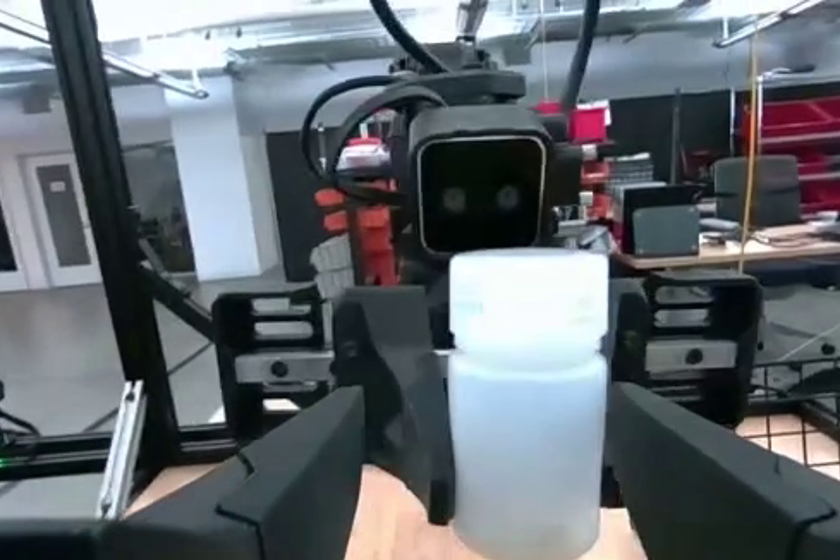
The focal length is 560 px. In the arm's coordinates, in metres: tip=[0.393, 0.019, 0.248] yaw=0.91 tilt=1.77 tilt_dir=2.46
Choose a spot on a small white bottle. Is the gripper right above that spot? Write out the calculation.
Small white bottle: at (528, 292)
Where the gripper would land: (484, 404)
Error right in the image ≈ 0.009 m
Error up in the image ≈ -0.004 m
Image right, in the arm's axes = (cos(yaw), sin(yaw)) = (cos(0.91), sin(0.91)) = (0.614, 0.790)
Image up, in the arm's axes = (-sin(yaw), cos(yaw)) = (-0.790, 0.614)
Move = error right · image right + error up · image up = 0.009 · (0.614, 0.790) + (-0.004) · (-0.790, 0.614) = (0.009, 0.005) m
Target = tip + move = (0.393, 0.019) + (0.009, 0.005) = (0.402, 0.024) m
Length of the move = √(0.009² + 0.005²) = 0.010 m
Lined up (within 0.02 m)? 0.010 < 0.02, so yes
